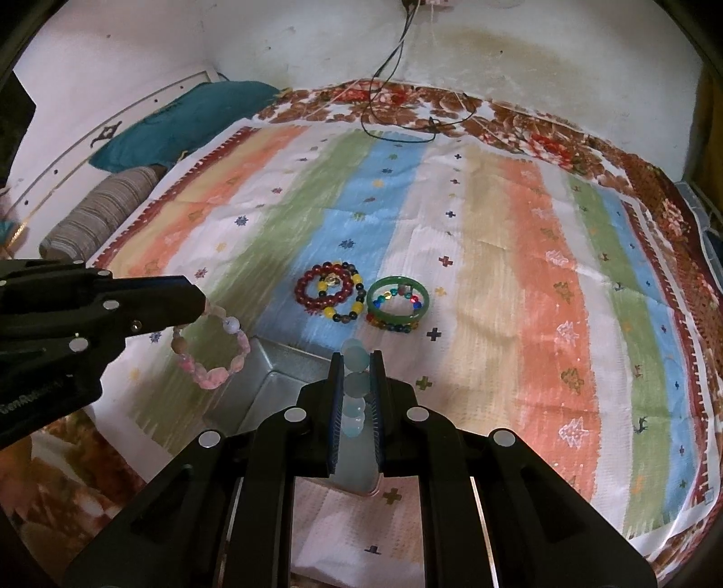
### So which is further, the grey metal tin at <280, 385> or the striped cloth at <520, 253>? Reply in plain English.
Looks like the striped cloth.

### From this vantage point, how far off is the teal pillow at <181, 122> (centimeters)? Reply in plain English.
Looks like 60.0 cm.

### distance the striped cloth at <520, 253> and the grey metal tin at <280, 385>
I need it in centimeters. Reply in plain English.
approx 36.8 cm

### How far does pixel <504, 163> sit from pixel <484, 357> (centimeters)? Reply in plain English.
Approximately 51.7 cm.

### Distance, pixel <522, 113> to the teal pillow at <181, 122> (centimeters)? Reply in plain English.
Just about 108.5 cm.

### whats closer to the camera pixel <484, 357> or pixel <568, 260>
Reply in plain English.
Going with pixel <484, 357>.

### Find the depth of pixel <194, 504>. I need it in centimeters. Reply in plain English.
I'd estimate 4.0 cm.

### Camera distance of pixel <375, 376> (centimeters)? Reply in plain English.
10.1 cm.

